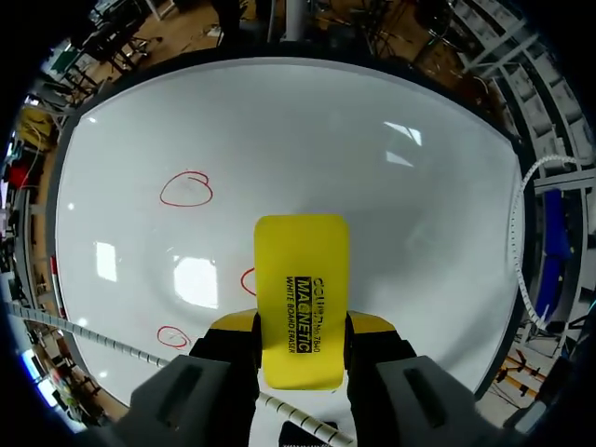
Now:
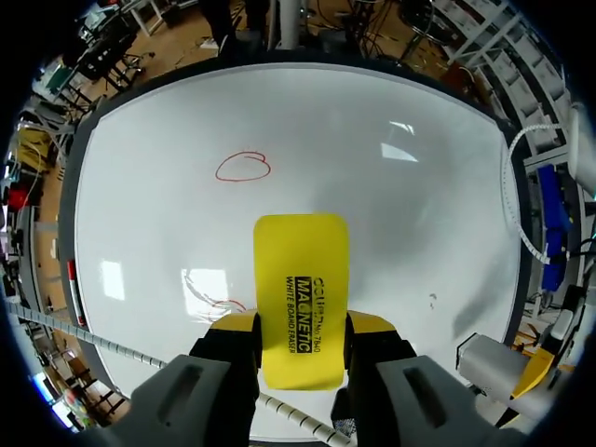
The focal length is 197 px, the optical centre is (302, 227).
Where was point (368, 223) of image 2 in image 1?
hidden
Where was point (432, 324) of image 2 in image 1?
hidden
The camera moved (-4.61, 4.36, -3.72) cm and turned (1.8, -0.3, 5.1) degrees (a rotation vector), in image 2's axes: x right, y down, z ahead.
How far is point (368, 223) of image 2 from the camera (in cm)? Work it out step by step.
Match in image 1: hidden, so can't triangulate
Estimated depth ≈ 19.6 cm
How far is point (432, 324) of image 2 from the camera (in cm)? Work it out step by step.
Match in image 1: hidden, so can't triangulate
Estimated depth ≈ 19.5 cm
